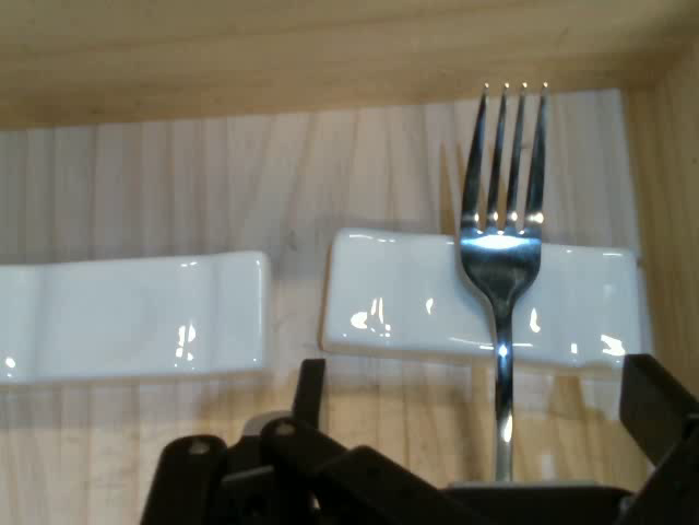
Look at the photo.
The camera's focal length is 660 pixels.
Q: From this vantage point, how far off is the spot at pixel [280, 146]?
A: 0.255 m.
Q: From this vantage point, how far off is the fork @ [501, 257]?
A: 0.217 m.
Q: From this vantage point, how far off is the spot at pixel [18, 277]?
A: 0.234 m.
Q: From this vantage point, how far off is the spot at pixel [174, 378]?
A: 0.227 m.
Q: From this vantage point, how far off is the spot at pixel [216, 211]?
A: 0.251 m.
Q: From this vantage point, how far off is the spot at pixel [234, 167]?
A: 0.254 m.
Q: In this picture, how far from the camera is the spot at pixel [573, 326]?
A: Maybe 0.222 m.
Q: How far does the spot at pixel [394, 436] lie from the point of view of this shot?
A: I'd say 0.234 m.
